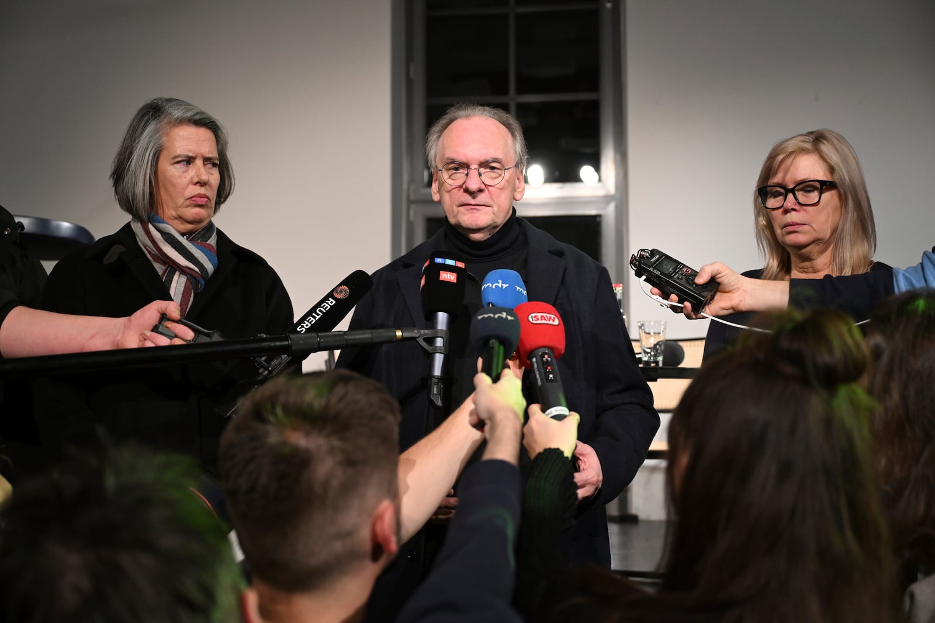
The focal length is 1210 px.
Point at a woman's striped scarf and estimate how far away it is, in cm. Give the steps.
Pixel: (179, 257)
Edge pixels: (135, 219), (204, 286)
Span in the image = sqrt((204 - 135)^2 + (286 - 219)^2) = 96 px
Physical span ≈ 17.7 cm
Distance = focal length * physical span / span in the image = 1210 * 17.7 / 96 = 223.1 cm
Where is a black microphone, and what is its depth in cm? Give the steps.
Pixel: (442, 311)
Edge pixels: (436, 406), (445, 251)
Span in the image = sqrt((445 - 436)^2 + (406 - 251)^2) = 155 px
Physical span ≈ 24.8 cm
Distance = focal length * physical span / span in the image = 1210 * 24.8 / 155 = 193.6 cm
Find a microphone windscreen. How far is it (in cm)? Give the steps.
Pixel: (335, 305)
Edge pixels: (290, 333), (369, 275)
Span in the image = sqrt((369 - 290)^2 + (333 - 275)^2) = 98 px
Physical span ≈ 15.7 cm
Distance = focal length * physical span / span in the image = 1210 * 15.7 / 98 = 193.8 cm
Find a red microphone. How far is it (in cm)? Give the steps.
Pixel: (543, 353)
Edge pixels: (533, 300), (556, 418)
Span in the image = sqrt((556 - 533)^2 + (418 - 300)^2) = 120 px
Physical span ≈ 17.4 cm
Distance = focal length * physical span / span in the image = 1210 * 17.4 / 120 = 175.4 cm
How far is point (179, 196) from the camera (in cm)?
226.6
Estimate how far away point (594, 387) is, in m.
2.117
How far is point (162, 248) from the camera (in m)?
2.217
